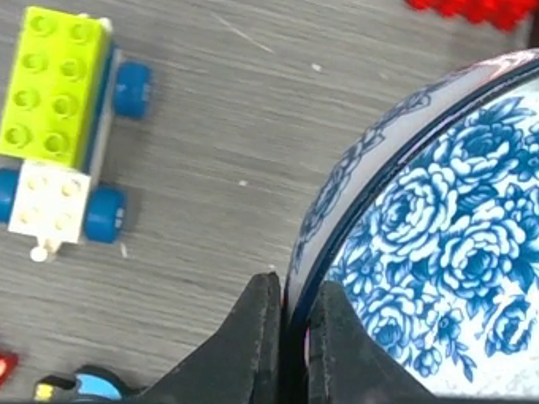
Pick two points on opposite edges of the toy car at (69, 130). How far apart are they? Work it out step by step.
True size ≈ 11.3 cm
Endpoints: (43, 260), (93, 20)
Size in pixels = sqrt((93 - 43)^2 + (260 - 20)^2) = 245 px
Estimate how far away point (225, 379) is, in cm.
9.0
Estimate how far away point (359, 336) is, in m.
0.108
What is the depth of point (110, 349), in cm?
34.4
